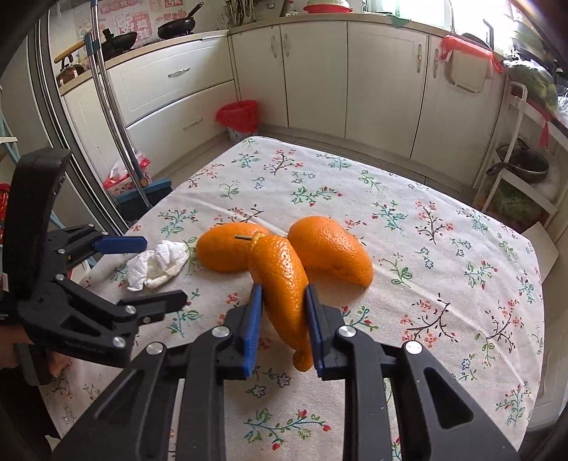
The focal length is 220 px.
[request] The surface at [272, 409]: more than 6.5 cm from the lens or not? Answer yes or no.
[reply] yes
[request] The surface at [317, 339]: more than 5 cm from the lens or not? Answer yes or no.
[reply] yes
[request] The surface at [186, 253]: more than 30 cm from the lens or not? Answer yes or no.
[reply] no
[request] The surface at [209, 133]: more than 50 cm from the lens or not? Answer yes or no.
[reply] yes
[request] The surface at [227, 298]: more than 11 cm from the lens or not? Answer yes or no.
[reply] yes
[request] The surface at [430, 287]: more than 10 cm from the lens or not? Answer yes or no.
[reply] yes
